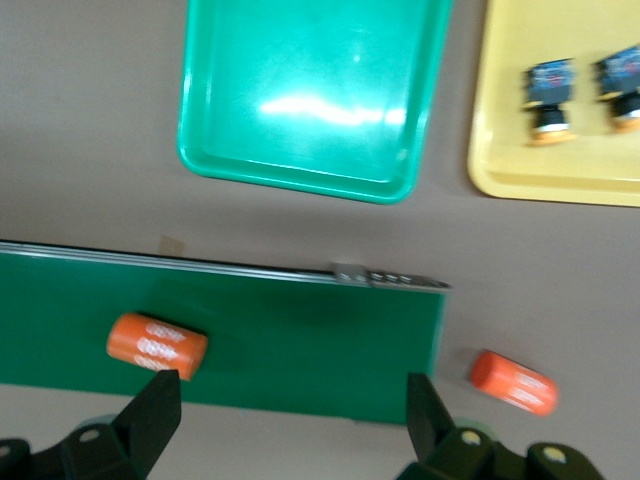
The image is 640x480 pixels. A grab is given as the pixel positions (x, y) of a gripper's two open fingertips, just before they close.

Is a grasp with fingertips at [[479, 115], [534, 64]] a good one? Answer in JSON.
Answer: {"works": false, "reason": "finger_hits_object"}

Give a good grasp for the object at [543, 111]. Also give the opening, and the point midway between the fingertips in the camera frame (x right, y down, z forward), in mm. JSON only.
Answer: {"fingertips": [[538, 59], [548, 148]], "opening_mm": 89, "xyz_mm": [227, -141, 396]}

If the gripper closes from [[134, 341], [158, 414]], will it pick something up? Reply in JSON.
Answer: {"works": false, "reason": "finger_hits_object"}

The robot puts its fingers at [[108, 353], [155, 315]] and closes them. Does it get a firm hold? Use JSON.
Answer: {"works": false, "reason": "slips"}

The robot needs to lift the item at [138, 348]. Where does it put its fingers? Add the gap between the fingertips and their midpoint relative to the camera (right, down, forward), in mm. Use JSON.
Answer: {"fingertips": [[154, 368], [167, 314]], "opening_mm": 63, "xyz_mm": [-164, 102, 391]}

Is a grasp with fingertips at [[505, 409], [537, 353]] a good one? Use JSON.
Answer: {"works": true}

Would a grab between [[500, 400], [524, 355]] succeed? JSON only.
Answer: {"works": true}

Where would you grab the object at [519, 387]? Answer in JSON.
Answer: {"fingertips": [[487, 400], [517, 346]]}

